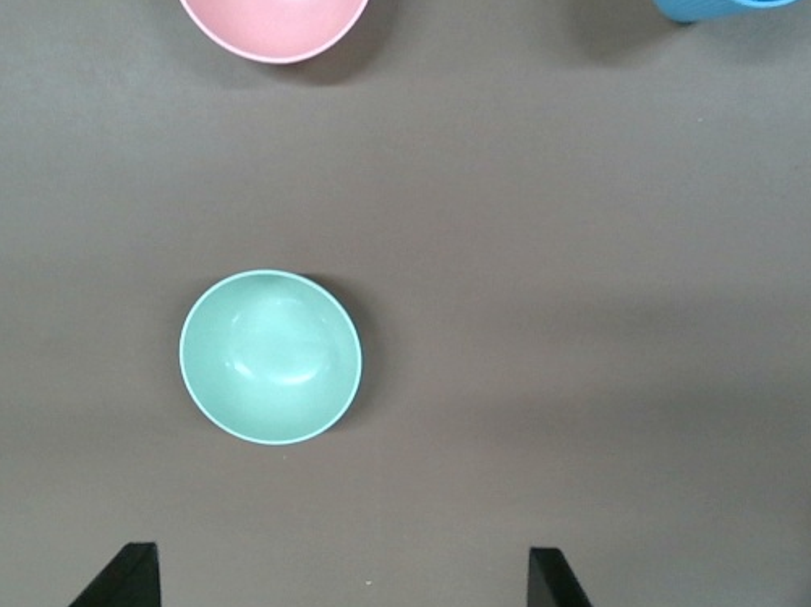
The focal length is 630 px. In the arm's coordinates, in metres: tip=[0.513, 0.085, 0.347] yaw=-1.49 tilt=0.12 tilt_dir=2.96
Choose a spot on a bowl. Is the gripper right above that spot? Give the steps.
Bowl: pixel (269, 350)
Spot straight below the gripper: (386, 305)
Gap right in the image ≈ -0.096 m
Gap up in the image ≈ -0.036 m
Image right, in the arm's axes = (cos(yaw), sin(yaw)) = (cos(-1.49), sin(-1.49)) = (0.081, -0.997)
Image up, in the arm's axes = (-sin(yaw), cos(yaw)) = (0.997, 0.081)
Move = gap right · image right + gap up · image up = -0.096 · (0.081, -0.997) + (-0.036) · (0.997, 0.081) = (-0.044, 0.093) m
Target = tip + move = (0.513, 0.085) + (-0.044, 0.093) = (0.469, 0.178) m
Length of the move = √((-0.044)² + 0.093²) = 0.103 m
Lined up (within 0.02 m)? 0.103 ≥ 0.02, so no
